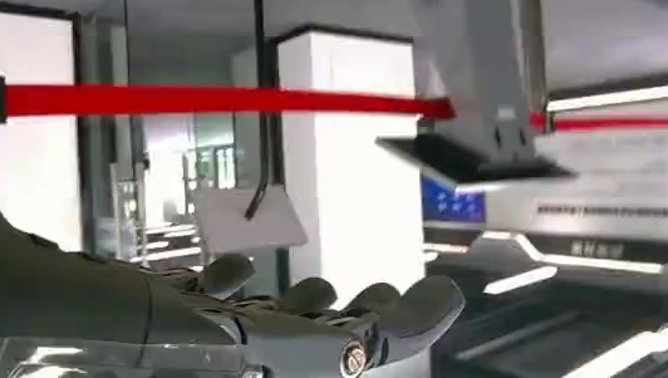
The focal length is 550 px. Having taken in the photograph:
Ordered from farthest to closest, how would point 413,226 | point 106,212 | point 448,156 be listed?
point 413,226
point 106,212
point 448,156

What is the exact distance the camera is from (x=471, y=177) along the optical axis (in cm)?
126.7

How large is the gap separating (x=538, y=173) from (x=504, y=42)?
357 millimetres

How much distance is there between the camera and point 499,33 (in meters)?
1.410

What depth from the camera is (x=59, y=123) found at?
2911 mm

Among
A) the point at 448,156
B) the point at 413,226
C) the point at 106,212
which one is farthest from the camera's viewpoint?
the point at 413,226

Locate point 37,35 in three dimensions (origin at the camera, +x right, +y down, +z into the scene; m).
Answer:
(-1.617, -0.835, 2.859)

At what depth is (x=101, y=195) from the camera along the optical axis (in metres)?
3.060

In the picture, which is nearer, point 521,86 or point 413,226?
point 521,86

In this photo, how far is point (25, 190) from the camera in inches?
110.86

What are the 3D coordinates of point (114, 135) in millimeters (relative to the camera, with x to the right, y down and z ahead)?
(-1273, -315, 3103)

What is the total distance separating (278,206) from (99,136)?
1.874m

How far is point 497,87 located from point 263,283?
3072 mm

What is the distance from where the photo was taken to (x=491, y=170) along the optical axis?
52.33 inches

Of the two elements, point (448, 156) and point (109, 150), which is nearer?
point (448, 156)

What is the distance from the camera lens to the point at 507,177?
134.3 cm

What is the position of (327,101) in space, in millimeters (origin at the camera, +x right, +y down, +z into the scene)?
(-16, -195, 1190)

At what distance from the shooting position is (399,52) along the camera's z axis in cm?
398.9

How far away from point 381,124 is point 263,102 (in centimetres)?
278.3

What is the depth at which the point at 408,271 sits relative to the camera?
12.964ft

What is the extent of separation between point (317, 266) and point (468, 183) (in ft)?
8.008

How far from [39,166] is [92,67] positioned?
0.651 meters

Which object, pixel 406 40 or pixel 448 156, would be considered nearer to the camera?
pixel 448 156
